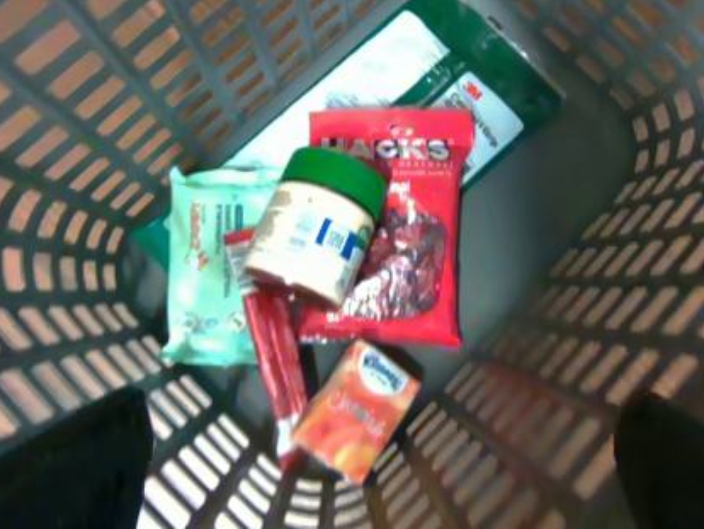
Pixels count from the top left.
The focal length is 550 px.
Q: If the pale green pouch were removed, would the number of items to the left of the gripper, from the camera's view, go down?
A: yes
Q: Would pushing the jar to the right, as seen from the camera, move it toward the pale green pouch?
A: no
Q: Is it wrong to say the flat green pack isn't to the right of the jar?
A: yes
